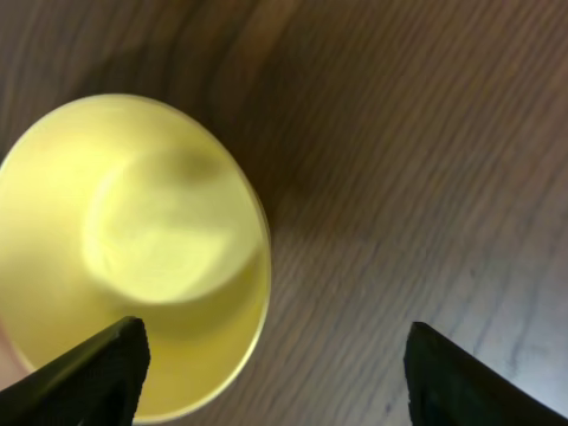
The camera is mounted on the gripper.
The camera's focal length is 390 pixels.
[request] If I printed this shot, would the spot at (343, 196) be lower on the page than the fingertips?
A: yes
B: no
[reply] B
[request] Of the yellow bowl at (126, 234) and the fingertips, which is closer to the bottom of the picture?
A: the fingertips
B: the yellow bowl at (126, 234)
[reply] A
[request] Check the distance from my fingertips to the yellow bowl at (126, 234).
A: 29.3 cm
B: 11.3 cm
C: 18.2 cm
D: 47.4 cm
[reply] B
